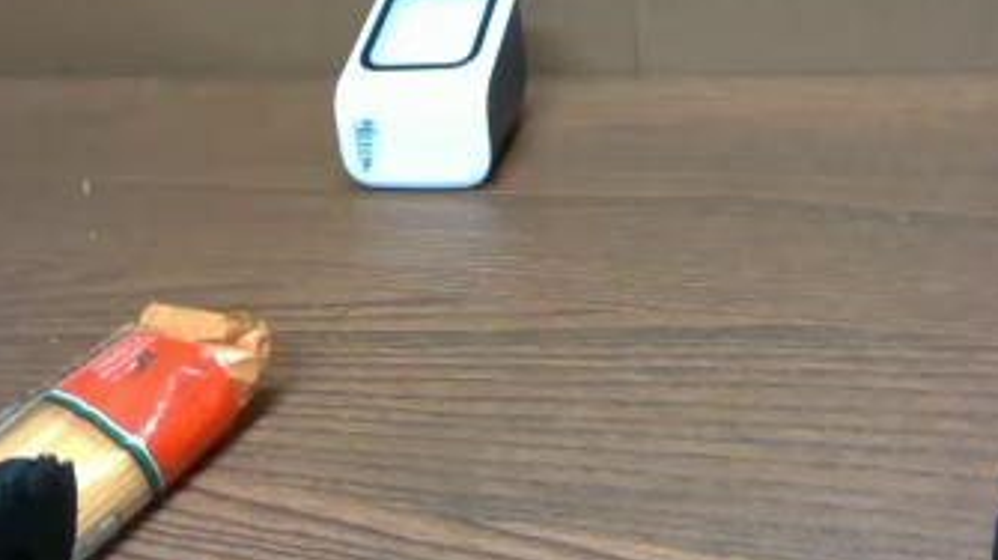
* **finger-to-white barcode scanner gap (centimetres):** 43
